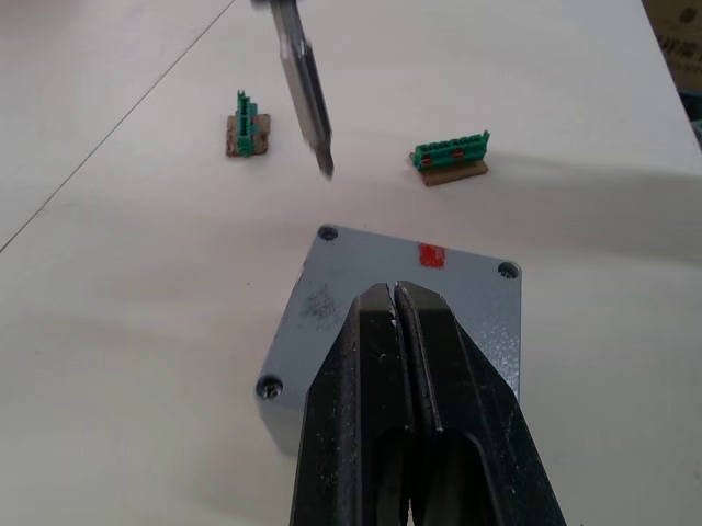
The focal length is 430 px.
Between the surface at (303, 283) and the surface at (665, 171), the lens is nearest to the surface at (303, 283).
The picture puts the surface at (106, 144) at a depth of 27.2 cm.
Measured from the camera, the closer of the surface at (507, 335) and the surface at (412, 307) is the surface at (412, 307).
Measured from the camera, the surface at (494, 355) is 13.2 cm away.
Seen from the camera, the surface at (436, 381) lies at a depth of 6.3 cm.
